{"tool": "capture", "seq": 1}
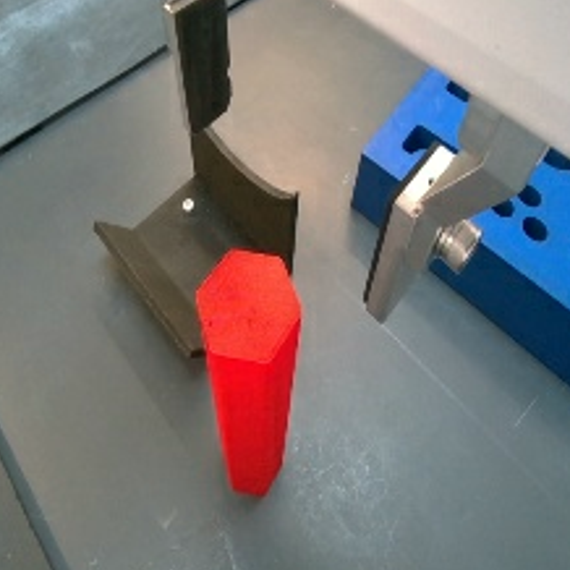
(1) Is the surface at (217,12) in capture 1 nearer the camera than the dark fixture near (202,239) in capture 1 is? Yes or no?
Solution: Yes.
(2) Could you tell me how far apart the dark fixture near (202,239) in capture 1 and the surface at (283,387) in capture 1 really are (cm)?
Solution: 18.9 centimeters.
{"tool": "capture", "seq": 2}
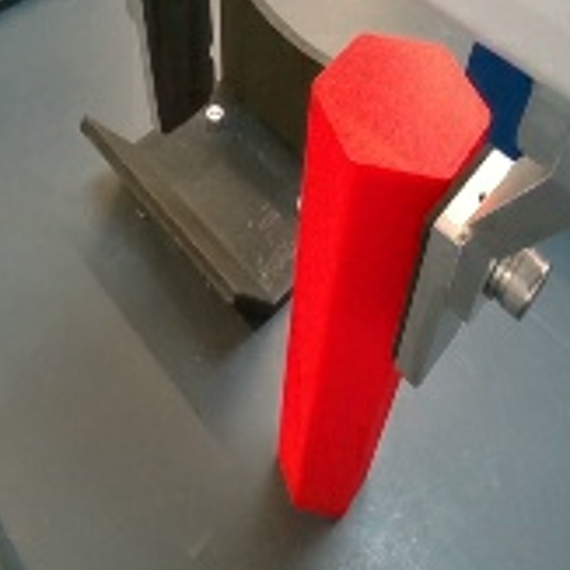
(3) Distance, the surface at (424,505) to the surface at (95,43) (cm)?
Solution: 30.6 centimeters.
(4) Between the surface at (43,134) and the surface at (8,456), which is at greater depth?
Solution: The surface at (43,134).
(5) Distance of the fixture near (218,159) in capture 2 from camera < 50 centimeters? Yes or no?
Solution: Yes.
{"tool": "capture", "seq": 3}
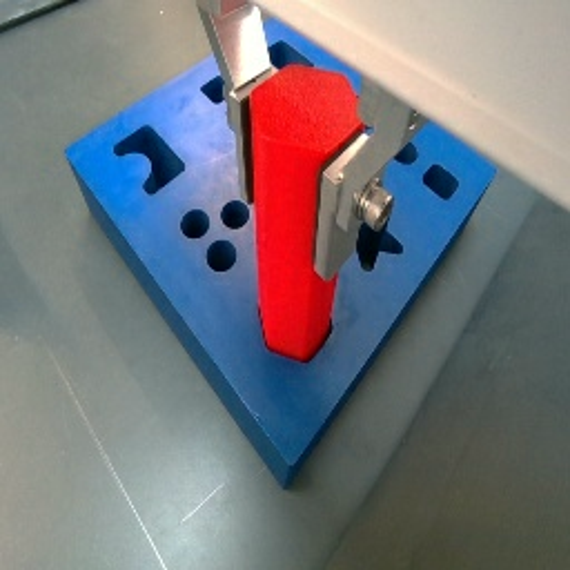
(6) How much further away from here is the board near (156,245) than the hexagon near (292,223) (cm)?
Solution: 7.4 centimeters.
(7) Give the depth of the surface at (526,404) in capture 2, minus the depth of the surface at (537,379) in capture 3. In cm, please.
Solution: 7.3 centimeters.
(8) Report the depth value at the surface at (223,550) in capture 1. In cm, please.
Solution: 25.5 centimeters.
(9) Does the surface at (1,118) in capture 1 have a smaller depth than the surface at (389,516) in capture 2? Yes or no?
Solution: No.
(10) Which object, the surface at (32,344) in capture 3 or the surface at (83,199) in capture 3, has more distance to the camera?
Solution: The surface at (83,199) in capture 3.
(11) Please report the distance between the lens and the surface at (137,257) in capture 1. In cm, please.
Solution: 31.4 centimeters.
